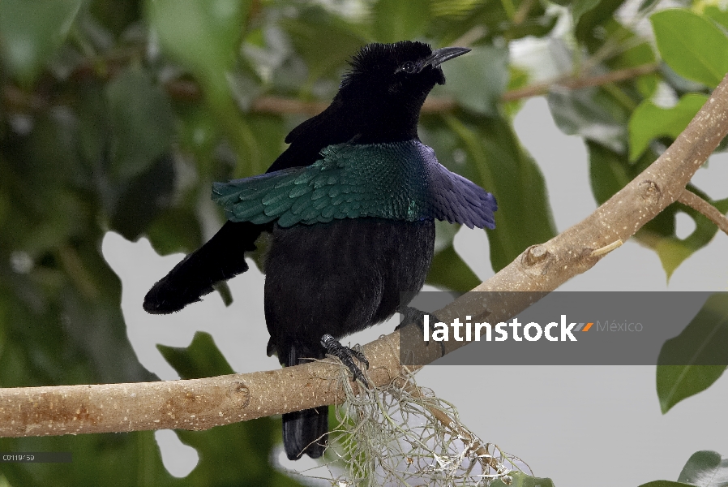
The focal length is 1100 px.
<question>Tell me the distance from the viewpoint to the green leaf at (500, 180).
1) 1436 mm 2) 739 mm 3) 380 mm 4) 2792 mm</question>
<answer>2) 739 mm</answer>
